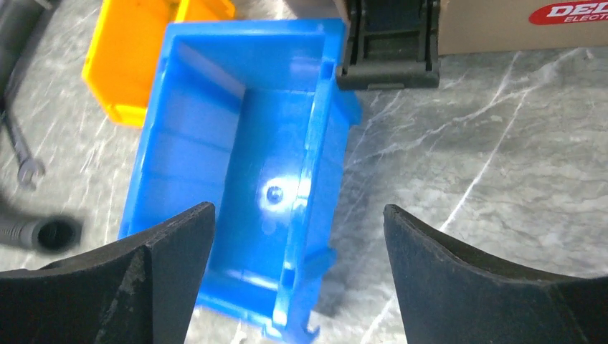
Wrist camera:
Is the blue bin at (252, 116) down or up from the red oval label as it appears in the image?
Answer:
Down.
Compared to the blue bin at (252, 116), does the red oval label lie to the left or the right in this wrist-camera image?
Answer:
Right.
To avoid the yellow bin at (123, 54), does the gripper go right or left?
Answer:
Right.
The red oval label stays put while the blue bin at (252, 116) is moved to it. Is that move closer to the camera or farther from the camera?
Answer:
Closer.
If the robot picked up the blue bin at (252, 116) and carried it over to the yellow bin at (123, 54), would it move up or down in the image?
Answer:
Up.
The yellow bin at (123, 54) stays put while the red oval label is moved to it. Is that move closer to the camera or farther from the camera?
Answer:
Farther.
